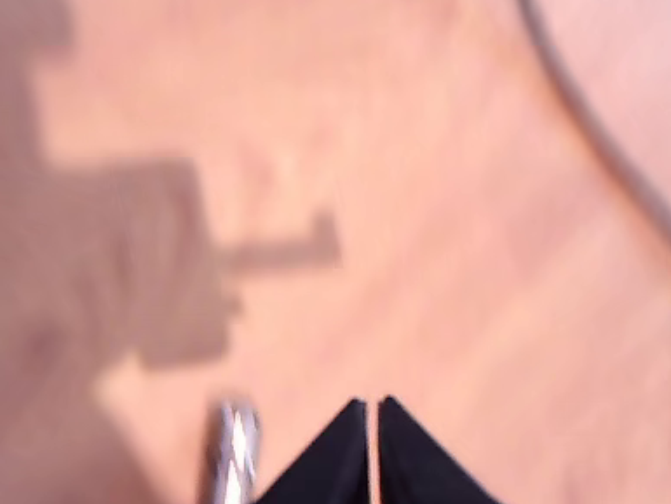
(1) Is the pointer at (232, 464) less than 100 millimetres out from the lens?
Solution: No.
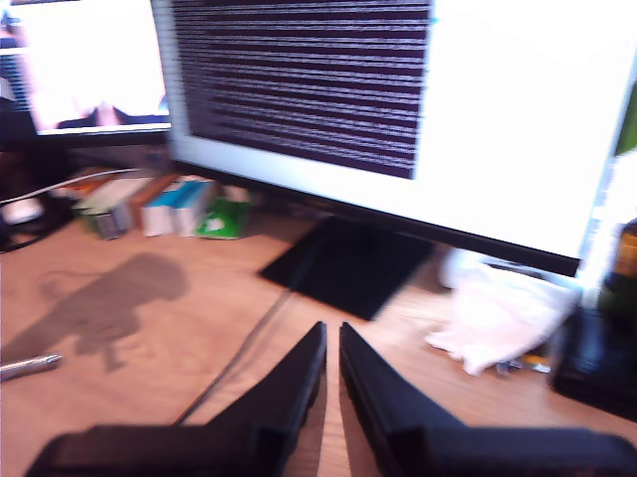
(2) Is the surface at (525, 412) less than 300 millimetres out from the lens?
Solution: No.
